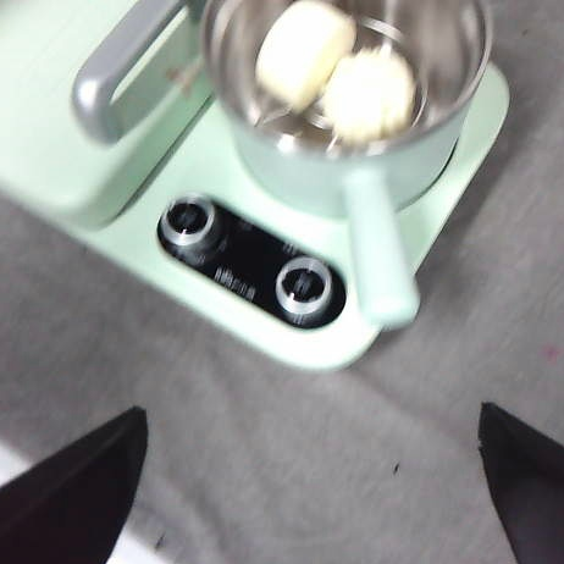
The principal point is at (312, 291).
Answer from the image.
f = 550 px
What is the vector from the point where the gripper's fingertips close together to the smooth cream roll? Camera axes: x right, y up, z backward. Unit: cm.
(-0.6, 16.4, -18.7)
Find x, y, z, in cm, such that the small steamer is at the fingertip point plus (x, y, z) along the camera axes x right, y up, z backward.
(0.7, 9.4, -16.9)
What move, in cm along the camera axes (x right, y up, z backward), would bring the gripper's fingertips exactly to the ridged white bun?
(3.1, 13.8, -18.5)
